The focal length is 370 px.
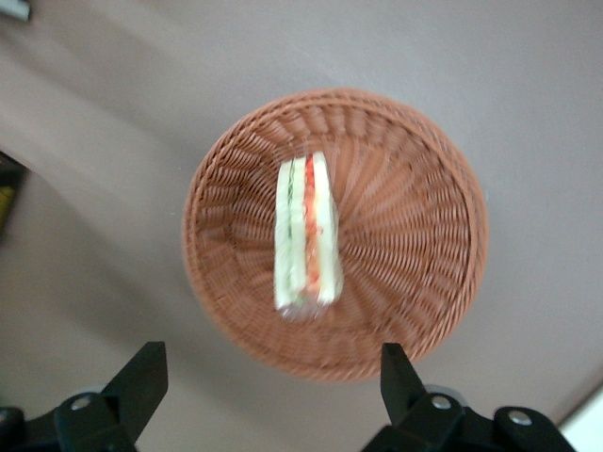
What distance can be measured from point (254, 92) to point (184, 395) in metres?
0.389

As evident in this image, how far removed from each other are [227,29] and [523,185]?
0.338 meters

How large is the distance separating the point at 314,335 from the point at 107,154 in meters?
0.308

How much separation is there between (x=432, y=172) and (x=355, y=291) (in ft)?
0.493

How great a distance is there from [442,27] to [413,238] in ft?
0.672

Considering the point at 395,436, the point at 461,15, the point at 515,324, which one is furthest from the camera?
the point at 515,324

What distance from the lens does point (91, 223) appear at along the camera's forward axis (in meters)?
0.430

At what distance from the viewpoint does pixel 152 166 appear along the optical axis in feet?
1.330

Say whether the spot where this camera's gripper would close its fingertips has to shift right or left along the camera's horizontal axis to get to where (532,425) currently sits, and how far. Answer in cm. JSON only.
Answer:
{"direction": "right", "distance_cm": 7.0}

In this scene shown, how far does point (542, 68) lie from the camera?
344mm

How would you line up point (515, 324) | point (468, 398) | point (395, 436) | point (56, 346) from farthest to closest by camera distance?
point (56, 346) → point (468, 398) → point (515, 324) → point (395, 436)

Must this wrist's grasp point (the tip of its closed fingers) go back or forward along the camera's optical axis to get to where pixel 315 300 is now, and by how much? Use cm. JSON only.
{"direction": "forward", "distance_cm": 12.5}

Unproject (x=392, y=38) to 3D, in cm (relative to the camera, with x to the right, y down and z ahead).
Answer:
(8.5, -18.6, 35.0)

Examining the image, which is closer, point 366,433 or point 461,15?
point 461,15

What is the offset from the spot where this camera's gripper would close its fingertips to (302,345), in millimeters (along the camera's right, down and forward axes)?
(11, 76, 245)

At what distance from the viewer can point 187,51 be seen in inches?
14.62

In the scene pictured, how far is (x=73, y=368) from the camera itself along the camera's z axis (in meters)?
0.484

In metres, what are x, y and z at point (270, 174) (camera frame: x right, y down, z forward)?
(-0.035, -0.059, 0.381)

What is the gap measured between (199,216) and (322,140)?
145 mm

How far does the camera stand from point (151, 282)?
44.2 cm

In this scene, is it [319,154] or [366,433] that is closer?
[319,154]

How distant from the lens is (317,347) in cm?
40.8

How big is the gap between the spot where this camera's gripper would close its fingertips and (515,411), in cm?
9.6

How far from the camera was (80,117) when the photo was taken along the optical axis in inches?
15.71

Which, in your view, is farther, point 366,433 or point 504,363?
point 366,433

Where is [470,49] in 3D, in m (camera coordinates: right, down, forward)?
(0.159, -0.173, 0.346)

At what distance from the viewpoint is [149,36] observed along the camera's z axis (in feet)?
1.218
